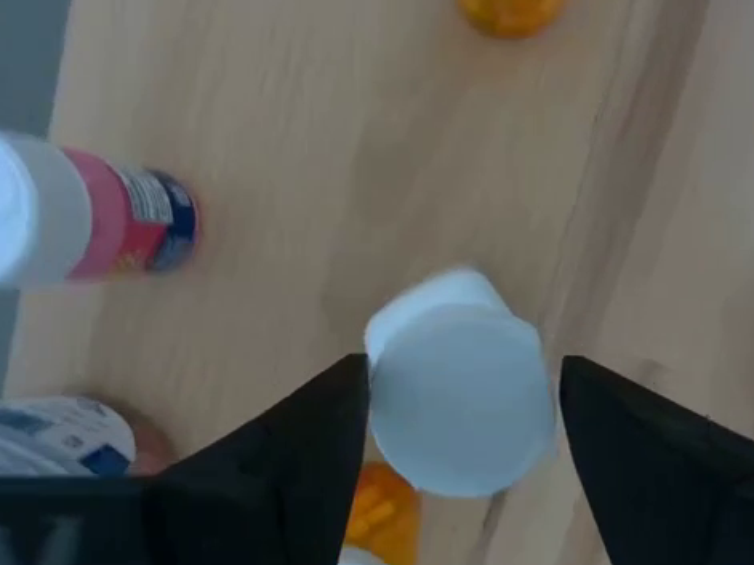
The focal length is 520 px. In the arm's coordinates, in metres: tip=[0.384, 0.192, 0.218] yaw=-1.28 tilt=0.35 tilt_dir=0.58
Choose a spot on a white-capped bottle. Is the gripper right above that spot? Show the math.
White-capped bottle: at (460, 399)
Going straight down, the gripper lands at: (474, 383)
Offset right in the picture ≈ -0.003 m
Offset up in the picture ≈ -0.002 m
Picture right, in the arm's axes = (cos(yaw), sin(yaw)) = (cos(-1.28), sin(-1.28)) = (0.287, -0.958)
Picture up, in the arm's axes = (-sin(yaw), cos(yaw)) = (0.958, 0.287)
Move = offset right * picture right + offset up * picture up = -0.003 * (0.287, -0.958) + (-0.002) * (0.958, 0.287) = (-0.003, 0.002) m
Goal = tip + move = (0.384, 0.192) + (-0.003, 0.002) = (0.381, 0.194) m
Length of the move = sqrt((-0.003)^2 + 0.002^2) = 0.004 m
Lined up (within 0.02 m)? 0.004 < 0.02, so yes
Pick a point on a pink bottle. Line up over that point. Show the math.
Pink bottle: at (71, 216)
Going straight down, the gripper lands at: (474, 383)
Offset right in the picture ≈ -0.097 m
Offset up in the picture ≈ 0.038 m
Picture right, in the arm's axes = (cos(yaw), sin(yaw)) = (cos(-1.28), sin(-1.28)) = (0.287, -0.958)
Picture up, in the arm's axes = (-sin(yaw), cos(yaw)) = (0.958, 0.287)
Move = offset right * picture right + offset up * picture up = -0.097 * (0.287, -0.958) + 0.038 * (0.958, 0.287) = (0.009, 0.104) m
Goal = tip + move = (0.384, 0.192) + (0.009, 0.104) = (0.393, 0.296) m
Length of the move = sqrt(0.009^2 + 0.104^2) = 0.104 m
Lined up to begin with (within 0.02 m)? 0.104 >= 0.02, so no
